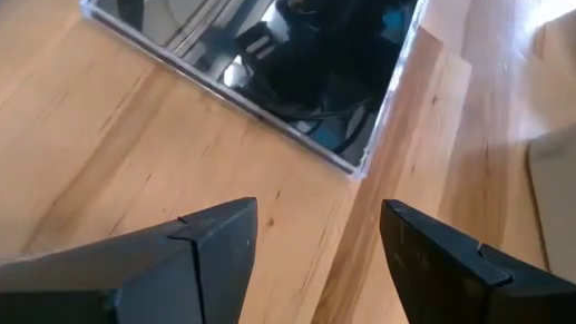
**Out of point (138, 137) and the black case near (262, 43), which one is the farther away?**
black case near (262, 43)

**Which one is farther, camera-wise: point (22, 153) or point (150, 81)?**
point (150, 81)

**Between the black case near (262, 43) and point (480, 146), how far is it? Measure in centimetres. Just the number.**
13.0

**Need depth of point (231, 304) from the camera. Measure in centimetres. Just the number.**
7.7

